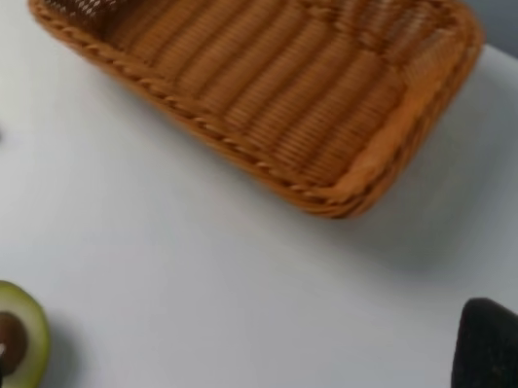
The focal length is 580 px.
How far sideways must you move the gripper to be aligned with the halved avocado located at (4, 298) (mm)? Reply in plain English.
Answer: That's 133 millimeters to the left.
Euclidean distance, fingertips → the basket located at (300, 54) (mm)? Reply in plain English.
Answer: 381 millimeters away.
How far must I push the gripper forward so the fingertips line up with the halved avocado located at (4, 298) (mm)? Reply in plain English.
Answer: 224 millimeters from the fingertips.
